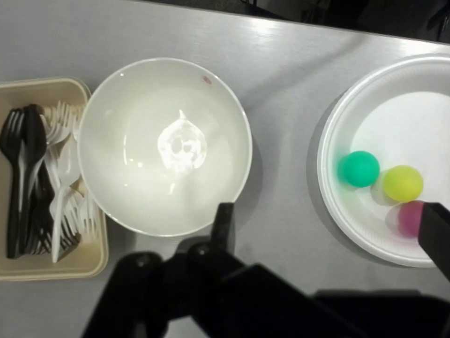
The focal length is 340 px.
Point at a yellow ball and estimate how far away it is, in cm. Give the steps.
Pixel: (402, 180)
Edges: (384, 176), (421, 191)
Size in the image = sqrt((421 - 384)^2 + (191 - 176)^2) = 40 px
Physical size: about 4.1 cm
Distance from the camera = focal length * physical size / size in the image = 340 * 4.1 / 40 = 34.8 cm
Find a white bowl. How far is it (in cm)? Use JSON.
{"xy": [165, 137], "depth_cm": 40.3}
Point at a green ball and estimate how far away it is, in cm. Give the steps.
Pixel: (358, 169)
Edges: (340, 162), (378, 175)
Size in the image = sqrt((378 - 340)^2 + (175 - 162)^2) = 40 px
Physical size: about 4.3 cm
Distance from the camera = focal length * physical size / size in the image = 340 * 4.3 / 40 = 36.5 cm
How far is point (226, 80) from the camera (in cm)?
40.5
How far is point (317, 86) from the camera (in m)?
0.396
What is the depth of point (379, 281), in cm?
40.8
